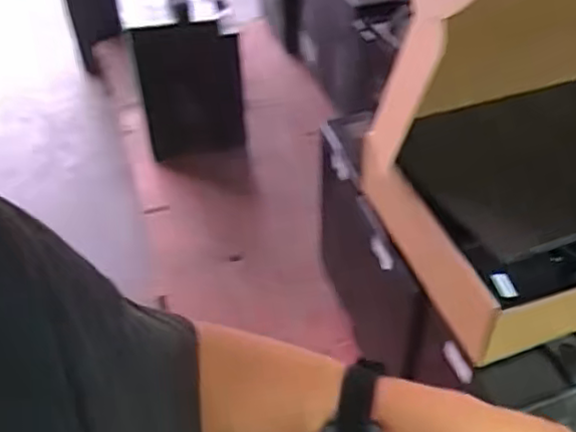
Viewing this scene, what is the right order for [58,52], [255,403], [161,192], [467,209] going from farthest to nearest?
[58,52] → [161,192] → [467,209] → [255,403]

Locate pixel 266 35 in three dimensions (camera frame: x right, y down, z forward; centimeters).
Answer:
(-3.2, -29.3, 110.4)

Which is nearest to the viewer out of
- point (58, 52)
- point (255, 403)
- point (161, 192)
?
point (255, 403)

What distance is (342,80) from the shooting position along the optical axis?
108.2cm

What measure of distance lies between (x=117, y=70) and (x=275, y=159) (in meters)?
0.283

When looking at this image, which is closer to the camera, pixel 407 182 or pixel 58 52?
pixel 407 182

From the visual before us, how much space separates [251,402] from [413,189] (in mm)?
282

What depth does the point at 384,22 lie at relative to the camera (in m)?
0.938

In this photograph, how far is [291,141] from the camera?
1.123m

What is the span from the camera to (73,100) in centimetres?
117.2

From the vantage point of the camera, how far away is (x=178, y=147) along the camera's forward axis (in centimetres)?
111.3

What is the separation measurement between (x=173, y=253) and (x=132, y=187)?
0.119m

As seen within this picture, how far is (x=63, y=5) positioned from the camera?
1065mm

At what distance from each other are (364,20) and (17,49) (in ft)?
1.867

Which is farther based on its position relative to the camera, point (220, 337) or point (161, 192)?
point (161, 192)

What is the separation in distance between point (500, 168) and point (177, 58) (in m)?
0.438

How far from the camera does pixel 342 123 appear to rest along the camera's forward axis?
80.5 cm

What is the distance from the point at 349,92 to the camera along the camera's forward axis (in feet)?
3.573

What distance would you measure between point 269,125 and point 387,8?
27.6 centimetres

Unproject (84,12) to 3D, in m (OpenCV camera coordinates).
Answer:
(-0.298, -0.304, 1.056)

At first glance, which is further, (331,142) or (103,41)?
(103,41)

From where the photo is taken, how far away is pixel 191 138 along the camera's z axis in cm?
105.6

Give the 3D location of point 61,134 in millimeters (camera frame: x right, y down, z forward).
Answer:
(-368, -136, 1176)
